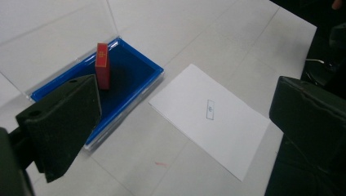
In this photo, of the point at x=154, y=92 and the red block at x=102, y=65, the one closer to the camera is the red block at x=102, y=65.
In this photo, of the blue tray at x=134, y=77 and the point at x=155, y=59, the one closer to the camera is the blue tray at x=134, y=77.
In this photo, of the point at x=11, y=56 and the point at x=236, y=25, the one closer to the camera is the point at x=11, y=56.
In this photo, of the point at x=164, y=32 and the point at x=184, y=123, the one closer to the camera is the point at x=184, y=123.
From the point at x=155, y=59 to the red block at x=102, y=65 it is 4.3 inches.
